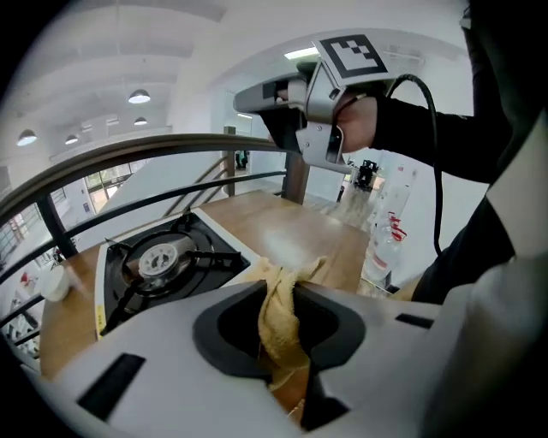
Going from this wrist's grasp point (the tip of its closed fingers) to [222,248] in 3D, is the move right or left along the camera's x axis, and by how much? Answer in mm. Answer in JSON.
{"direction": "left", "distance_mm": 93}

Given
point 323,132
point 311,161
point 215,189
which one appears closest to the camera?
point 323,132

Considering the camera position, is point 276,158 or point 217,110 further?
point 276,158

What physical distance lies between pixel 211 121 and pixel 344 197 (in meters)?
3.895

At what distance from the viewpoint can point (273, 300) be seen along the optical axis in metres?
0.089

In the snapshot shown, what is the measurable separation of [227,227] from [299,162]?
1.031 metres

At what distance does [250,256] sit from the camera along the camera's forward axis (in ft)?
0.634

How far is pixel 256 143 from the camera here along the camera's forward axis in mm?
672

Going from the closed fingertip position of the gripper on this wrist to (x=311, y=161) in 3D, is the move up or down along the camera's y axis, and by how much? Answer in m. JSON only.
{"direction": "up", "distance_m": 0.121}

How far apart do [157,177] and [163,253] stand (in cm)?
198.5

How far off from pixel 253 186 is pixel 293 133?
3544 mm

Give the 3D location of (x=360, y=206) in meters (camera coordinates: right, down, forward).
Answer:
(2.182, -0.299, 2.919)

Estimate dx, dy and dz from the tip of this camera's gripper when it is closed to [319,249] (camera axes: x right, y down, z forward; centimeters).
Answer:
(11.7, 3.2, 23.2)

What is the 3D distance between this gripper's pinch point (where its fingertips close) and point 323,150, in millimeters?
141

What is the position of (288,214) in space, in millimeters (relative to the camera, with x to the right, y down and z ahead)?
(57, -16, 507)

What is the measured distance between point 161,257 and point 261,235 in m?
0.255

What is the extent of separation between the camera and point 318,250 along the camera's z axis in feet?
1.114

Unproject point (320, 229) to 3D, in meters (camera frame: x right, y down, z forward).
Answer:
(0.158, 0.039, 0.429)

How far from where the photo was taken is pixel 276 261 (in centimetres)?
29.4

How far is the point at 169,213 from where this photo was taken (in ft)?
5.333

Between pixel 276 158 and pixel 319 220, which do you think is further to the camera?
pixel 276 158

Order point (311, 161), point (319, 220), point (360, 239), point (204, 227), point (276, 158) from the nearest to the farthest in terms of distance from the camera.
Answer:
point (311, 161)
point (204, 227)
point (360, 239)
point (319, 220)
point (276, 158)

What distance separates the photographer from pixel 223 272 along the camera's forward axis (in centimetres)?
16.3

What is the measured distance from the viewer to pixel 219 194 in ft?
7.430

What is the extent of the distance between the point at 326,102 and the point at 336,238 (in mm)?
378

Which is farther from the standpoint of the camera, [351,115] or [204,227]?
[204,227]

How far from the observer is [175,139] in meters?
0.375
